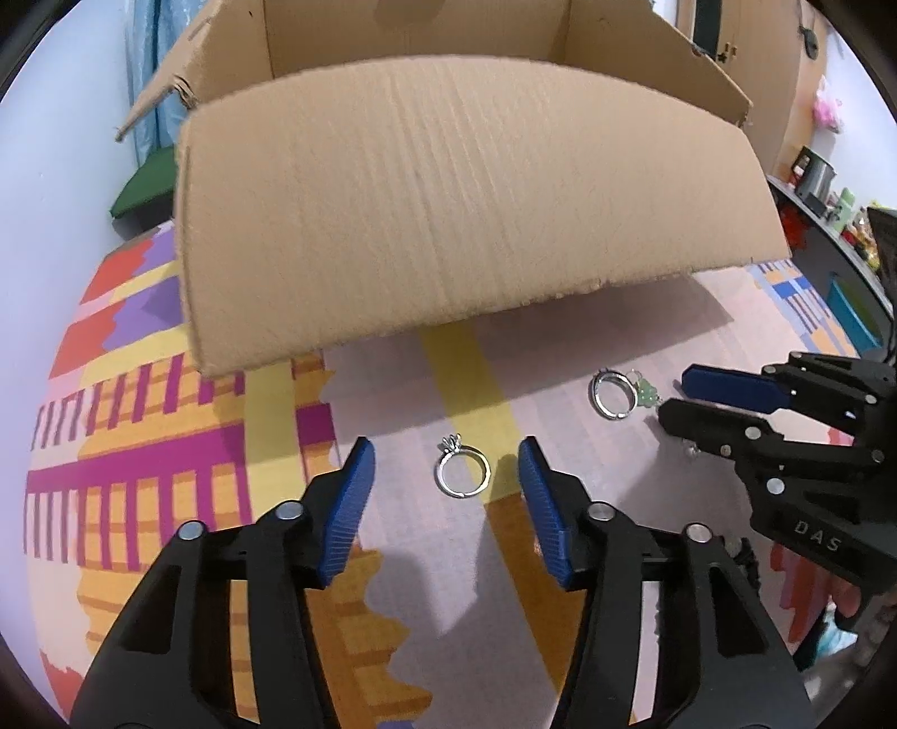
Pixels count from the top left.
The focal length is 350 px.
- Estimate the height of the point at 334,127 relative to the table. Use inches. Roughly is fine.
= 4
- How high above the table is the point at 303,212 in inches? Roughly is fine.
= 3
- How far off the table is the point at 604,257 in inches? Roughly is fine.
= 3
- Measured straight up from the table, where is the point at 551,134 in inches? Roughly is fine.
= 4
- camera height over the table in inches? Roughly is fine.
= 5
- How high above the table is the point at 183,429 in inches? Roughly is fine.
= 0
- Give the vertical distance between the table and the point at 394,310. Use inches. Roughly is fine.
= 3
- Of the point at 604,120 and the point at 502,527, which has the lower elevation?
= point at 502,527
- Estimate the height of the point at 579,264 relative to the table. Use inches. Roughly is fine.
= 3
